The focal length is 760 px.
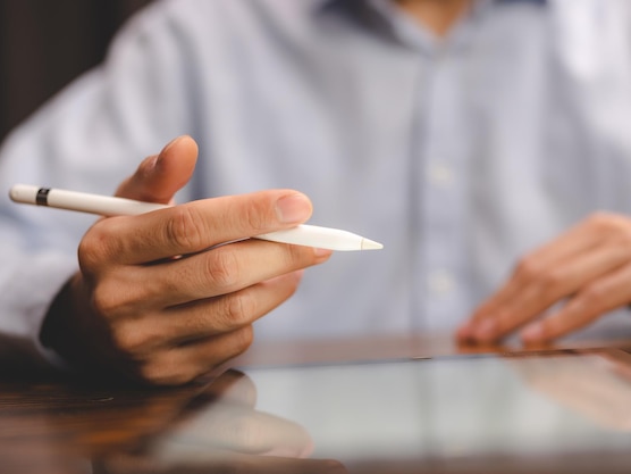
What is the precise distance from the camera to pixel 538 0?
0.98m

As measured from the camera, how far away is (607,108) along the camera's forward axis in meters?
0.93

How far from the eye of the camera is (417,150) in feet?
3.06

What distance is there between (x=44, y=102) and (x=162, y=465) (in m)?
1.25

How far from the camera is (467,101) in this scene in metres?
0.94

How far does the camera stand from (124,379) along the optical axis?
451 mm

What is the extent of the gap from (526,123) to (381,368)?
0.59 meters

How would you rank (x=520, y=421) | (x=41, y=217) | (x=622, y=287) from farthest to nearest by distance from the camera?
(x=41, y=217) → (x=622, y=287) → (x=520, y=421)

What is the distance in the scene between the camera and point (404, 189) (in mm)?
922

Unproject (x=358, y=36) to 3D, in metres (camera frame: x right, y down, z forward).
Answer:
(0.05, -0.26, 0.98)

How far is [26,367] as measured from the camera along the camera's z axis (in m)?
0.51

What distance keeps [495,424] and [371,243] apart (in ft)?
0.41

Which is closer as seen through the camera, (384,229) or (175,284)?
(175,284)

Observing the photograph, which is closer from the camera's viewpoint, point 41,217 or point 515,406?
point 515,406

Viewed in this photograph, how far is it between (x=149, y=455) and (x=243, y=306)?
149 mm

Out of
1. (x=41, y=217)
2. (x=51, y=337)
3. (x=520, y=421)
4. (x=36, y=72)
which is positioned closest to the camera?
(x=520, y=421)

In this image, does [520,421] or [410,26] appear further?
[410,26]

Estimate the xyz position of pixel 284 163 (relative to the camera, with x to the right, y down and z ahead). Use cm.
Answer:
(-4, -9, 95)

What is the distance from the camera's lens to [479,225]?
0.92m

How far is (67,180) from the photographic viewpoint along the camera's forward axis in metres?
0.90

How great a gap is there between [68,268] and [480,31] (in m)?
0.63

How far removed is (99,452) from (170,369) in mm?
147

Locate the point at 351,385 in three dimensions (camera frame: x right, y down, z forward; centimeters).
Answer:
(2, 7, 38)
